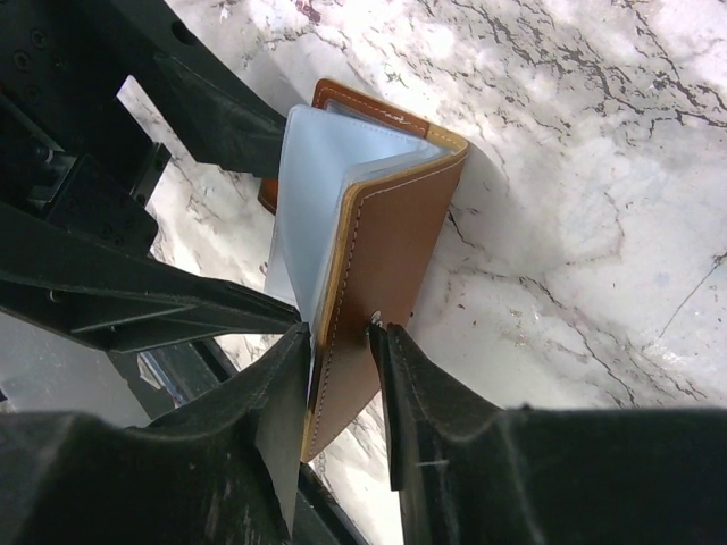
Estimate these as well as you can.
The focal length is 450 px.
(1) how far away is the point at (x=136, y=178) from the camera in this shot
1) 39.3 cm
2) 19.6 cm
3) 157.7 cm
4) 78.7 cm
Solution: 2) 19.6 cm
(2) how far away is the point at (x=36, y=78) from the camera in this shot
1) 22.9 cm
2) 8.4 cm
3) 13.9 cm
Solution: 3) 13.9 cm
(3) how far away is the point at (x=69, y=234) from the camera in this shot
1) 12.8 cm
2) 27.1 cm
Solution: 1) 12.8 cm
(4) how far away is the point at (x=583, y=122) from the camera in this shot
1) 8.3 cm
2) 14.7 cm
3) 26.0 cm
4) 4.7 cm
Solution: 2) 14.7 cm
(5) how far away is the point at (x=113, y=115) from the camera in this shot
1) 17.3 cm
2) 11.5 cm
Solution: 1) 17.3 cm
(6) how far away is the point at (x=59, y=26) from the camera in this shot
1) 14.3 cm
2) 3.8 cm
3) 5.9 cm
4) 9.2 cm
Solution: 1) 14.3 cm
